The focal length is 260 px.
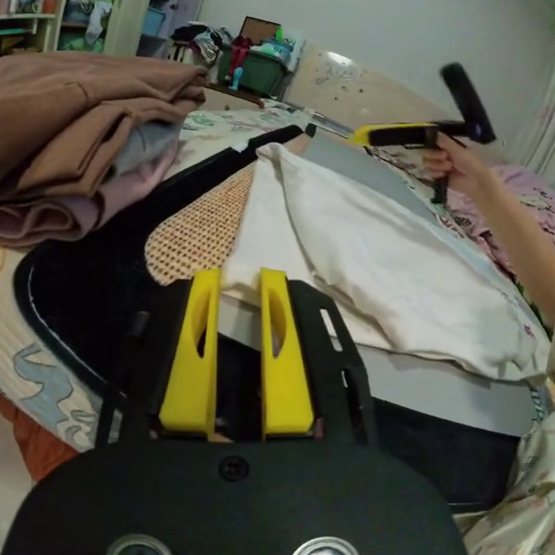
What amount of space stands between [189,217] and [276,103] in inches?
86.33

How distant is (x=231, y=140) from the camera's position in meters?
0.639

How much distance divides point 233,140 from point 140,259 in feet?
1.792

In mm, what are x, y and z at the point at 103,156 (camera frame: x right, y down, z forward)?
(-109, -78, 129)

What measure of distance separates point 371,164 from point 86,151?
4.862ft

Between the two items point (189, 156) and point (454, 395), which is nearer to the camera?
point (454, 395)

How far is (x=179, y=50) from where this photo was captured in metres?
1.890

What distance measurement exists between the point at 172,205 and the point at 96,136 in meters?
0.200

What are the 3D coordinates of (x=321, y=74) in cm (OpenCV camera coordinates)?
(54.3, -212.9, 223.6)

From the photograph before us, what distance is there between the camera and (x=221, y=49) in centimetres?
201.1

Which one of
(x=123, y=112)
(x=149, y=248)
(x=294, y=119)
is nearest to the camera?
(x=123, y=112)

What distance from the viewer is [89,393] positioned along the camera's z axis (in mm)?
131

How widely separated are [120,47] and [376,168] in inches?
112.05

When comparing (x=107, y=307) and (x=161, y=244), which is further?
(x=161, y=244)

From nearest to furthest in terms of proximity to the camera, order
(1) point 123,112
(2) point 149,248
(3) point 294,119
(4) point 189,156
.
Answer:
(1) point 123,112 → (2) point 149,248 → (4) point 189,156 → (3) point 294,119

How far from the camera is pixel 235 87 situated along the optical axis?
2.040 meters

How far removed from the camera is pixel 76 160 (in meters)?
0.113

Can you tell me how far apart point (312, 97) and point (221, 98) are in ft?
3.347

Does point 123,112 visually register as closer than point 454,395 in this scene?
Yes

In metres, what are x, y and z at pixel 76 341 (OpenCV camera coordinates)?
(-0.143, 0.049, 0.148)

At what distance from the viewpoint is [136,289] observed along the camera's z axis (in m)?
0.205

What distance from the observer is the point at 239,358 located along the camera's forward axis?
7.81 inches

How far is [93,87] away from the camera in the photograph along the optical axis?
0.125 meters
